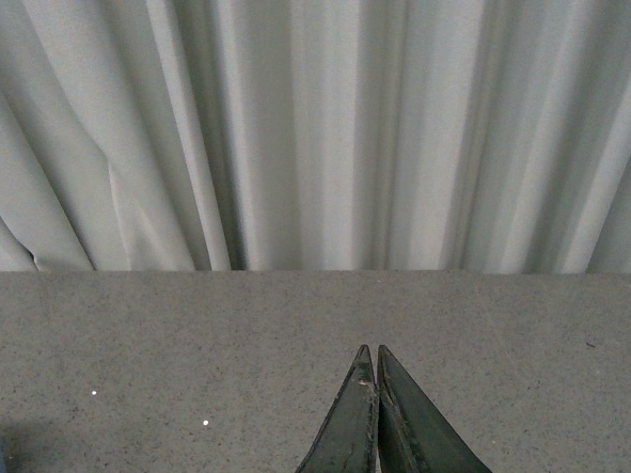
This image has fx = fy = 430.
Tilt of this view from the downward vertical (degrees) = 62
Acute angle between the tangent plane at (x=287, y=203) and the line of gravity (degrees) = 1
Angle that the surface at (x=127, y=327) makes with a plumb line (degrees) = 90
